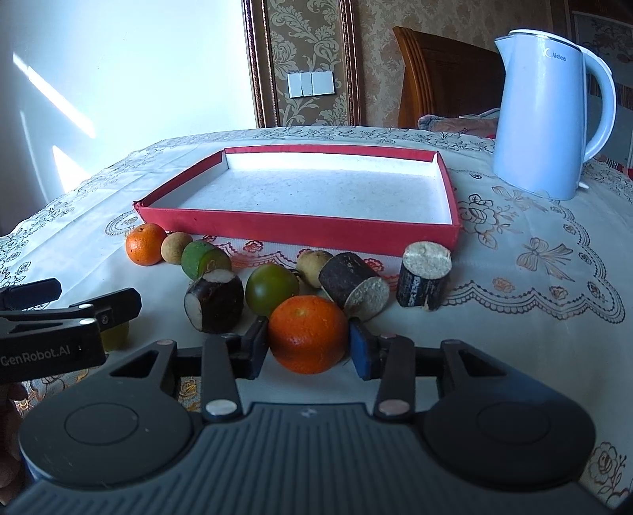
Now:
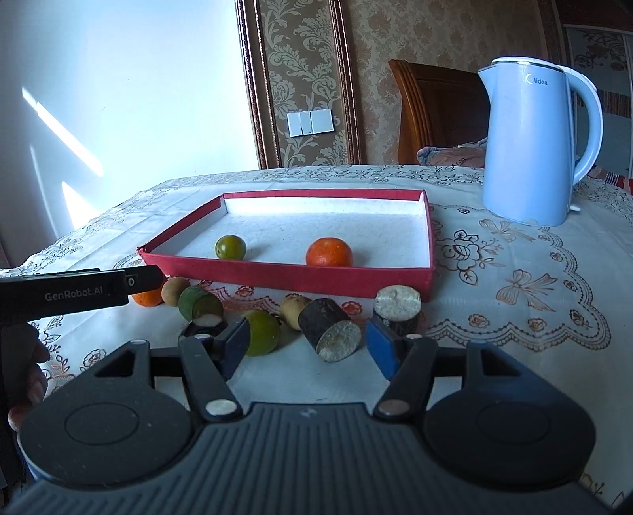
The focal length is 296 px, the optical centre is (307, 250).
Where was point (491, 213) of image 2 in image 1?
[502, 181]
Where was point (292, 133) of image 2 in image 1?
[291, 94]
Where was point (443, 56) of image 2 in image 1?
[448, 27]
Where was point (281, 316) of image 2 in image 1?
[300, 272]
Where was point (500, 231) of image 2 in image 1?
[513, 199]
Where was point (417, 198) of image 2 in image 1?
[431, 159]
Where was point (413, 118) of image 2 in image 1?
[415, 85]
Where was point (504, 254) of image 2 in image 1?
[520, 221]
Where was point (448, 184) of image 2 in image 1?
[456, 149]
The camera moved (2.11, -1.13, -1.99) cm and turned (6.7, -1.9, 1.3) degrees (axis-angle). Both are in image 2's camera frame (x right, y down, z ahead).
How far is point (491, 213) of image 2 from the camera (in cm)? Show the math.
In image 1: (502, 181)
Lens distortion: too large to triangulate
Estimated depth ≈ 36.4 cm
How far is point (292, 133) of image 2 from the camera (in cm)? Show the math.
In image 1: (291, 94)
Lens distortion: too large to triangulate
Estimated depth ≈ 101.6 cm
